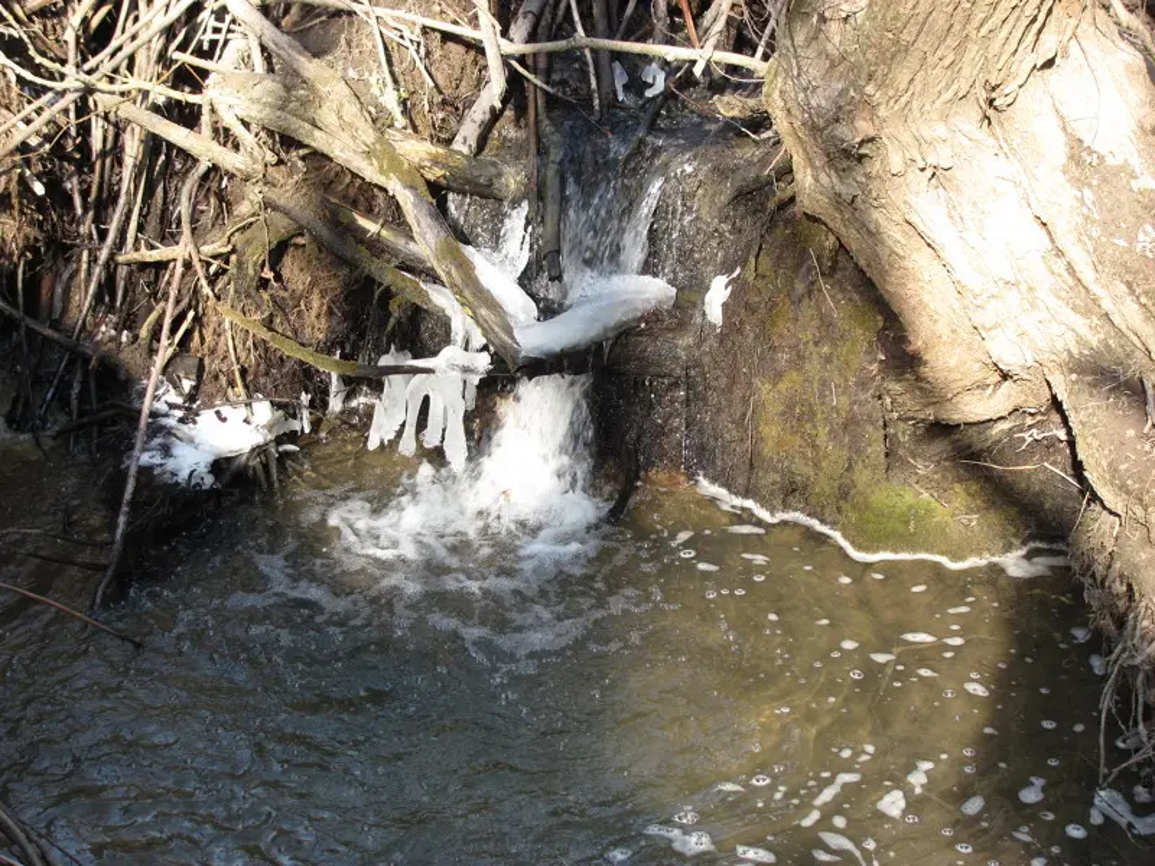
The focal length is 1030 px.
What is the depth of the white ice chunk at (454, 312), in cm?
475.4
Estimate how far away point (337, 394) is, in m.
5.30
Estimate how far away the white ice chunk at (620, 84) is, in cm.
541.0
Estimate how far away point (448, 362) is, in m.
4.71
